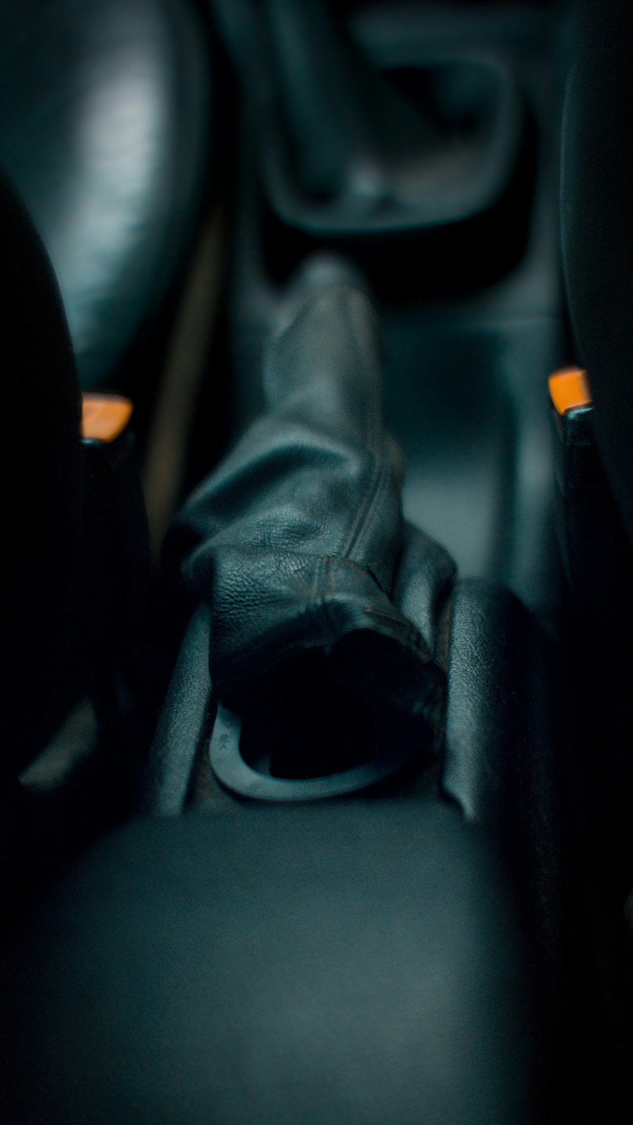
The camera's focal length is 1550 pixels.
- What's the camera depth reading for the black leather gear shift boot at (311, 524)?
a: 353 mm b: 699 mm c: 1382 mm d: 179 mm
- b
